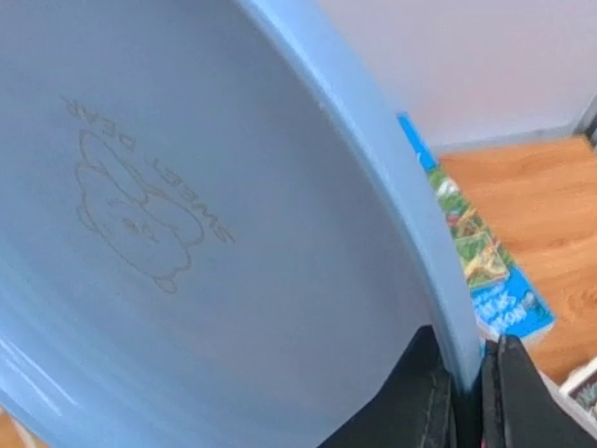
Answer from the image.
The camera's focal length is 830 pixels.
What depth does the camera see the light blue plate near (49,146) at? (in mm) 197 mm
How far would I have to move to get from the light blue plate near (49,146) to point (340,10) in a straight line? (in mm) 349 mm
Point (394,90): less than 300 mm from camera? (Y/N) N
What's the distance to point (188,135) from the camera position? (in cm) 16.4 cm
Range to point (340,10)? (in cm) 51.8 cm
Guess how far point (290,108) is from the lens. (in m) 0.137 m
